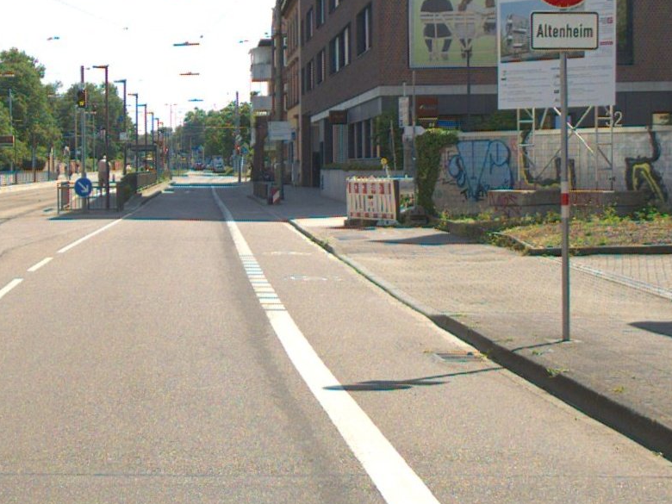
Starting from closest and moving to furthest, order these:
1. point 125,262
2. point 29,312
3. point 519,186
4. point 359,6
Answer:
point 29,312
point 125,262
point 519,186
point 359,6

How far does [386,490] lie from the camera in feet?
22.6

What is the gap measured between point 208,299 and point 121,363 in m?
5.60

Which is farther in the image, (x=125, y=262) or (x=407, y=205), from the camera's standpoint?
(x=407, y=205)

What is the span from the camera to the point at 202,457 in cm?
757

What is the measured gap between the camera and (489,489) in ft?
23.1

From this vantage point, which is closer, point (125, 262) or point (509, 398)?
point (509, 398)

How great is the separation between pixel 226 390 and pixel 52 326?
4229mm

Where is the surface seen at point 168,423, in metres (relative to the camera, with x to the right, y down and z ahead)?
(-1.04, 1.01, 8.58)

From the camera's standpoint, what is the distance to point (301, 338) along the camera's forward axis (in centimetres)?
1308

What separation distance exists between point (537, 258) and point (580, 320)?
8.00 meters

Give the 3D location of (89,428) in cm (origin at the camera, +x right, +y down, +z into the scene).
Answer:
(-147, 101, 828)

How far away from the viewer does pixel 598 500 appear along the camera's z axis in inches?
271

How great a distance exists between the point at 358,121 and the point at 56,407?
50.6 m

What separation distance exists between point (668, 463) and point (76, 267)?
14.8m

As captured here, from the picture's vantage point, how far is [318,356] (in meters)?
11.8

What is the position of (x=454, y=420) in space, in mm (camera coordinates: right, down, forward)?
(739, 1003, 8954)

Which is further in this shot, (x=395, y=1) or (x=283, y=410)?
(x=395, y=1)

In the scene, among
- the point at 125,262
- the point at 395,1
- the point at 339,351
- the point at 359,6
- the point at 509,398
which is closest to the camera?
the point at 509,398

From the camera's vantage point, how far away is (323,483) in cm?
697

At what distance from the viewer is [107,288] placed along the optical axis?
58.3 ft

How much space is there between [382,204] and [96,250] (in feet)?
31.8

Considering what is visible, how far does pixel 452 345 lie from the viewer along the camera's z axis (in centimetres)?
1283
